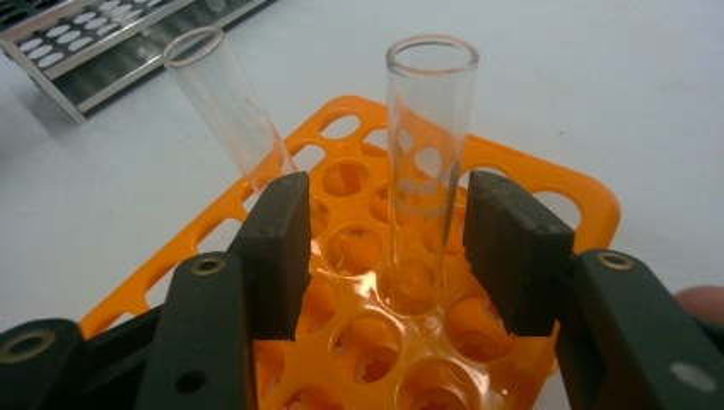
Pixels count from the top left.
Prompt: Checking: how far is the spot at 286,192 from my camera right now?
Response: 9.0 centimetres or so.

Prompt: The spot at 407,185 and the orange plastic rack at pixel 547,180: which one is nearer to the camera?
Response: The spot at 407,185 is nearer the lens.

Prompt: What distance separates the spot at 297,352 from the camera?
Response: Looks like 10.2 centimetres.

